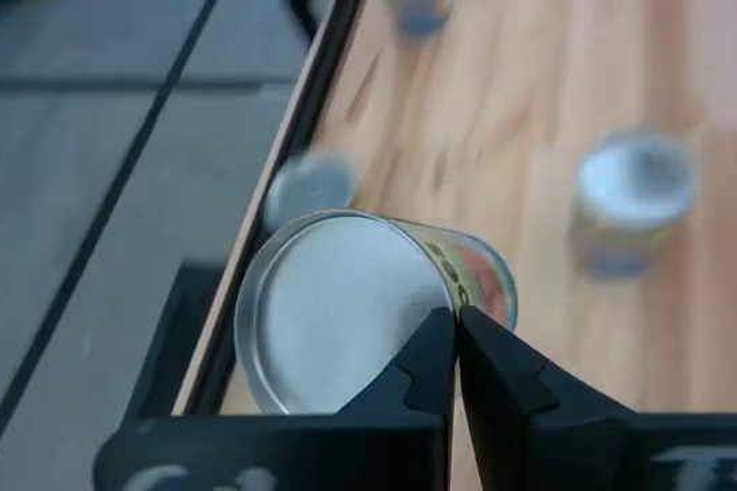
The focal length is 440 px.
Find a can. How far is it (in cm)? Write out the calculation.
Pixel: (638, 176)
Opposite edges: (578, 198), (686, 210)
Size in the image = sqrt((686 - 578)^2 + (210 - 198)^2) = 109 px
Actual size ≈ 6.1 cm
Distance = focal length * actual size / size in the image = 440 * 6.1 / 109 = 24.6 cm
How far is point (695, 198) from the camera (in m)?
0.352
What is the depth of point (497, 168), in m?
0.406
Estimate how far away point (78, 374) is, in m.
1.434
